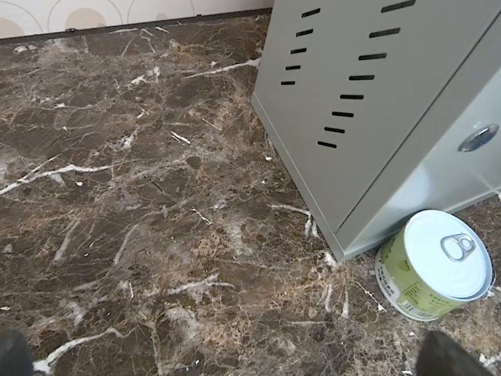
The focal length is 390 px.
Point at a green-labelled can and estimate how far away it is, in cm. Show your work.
Location: (434, 270)
Edge pixels: (381, 289), (480, 239)
Size in pixels = √((480 − 381)² + (289 − 239)²) = 111 px
Real size ≈ 9.6 cm
Depth = focal length × real size / size in pixels = 390 × 9.6 / 111 = 33.7 cm
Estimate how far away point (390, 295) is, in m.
0.363
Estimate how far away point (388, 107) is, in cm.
27.4
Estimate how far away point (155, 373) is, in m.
0.313
